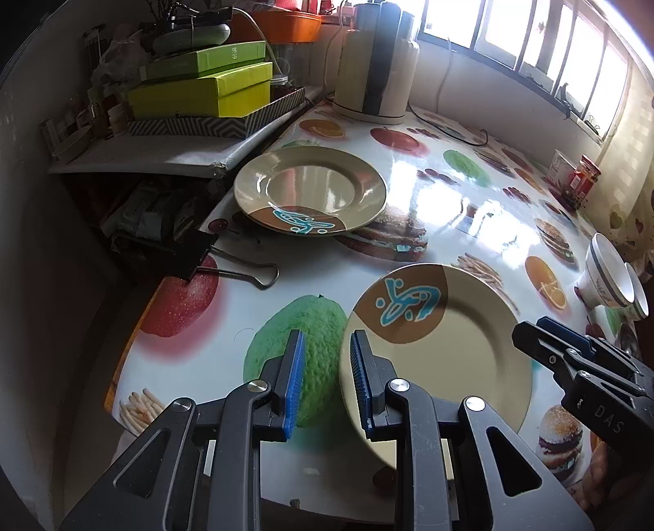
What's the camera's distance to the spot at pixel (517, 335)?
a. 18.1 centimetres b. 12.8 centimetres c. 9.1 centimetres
b.
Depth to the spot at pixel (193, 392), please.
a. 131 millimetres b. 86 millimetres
a.
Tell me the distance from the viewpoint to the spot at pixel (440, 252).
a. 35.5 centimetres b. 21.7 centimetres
b.
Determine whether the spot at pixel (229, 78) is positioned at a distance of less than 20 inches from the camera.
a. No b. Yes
b.
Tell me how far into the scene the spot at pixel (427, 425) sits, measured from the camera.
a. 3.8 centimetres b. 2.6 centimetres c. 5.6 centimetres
c.
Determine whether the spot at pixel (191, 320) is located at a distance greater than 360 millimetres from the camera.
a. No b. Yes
a.
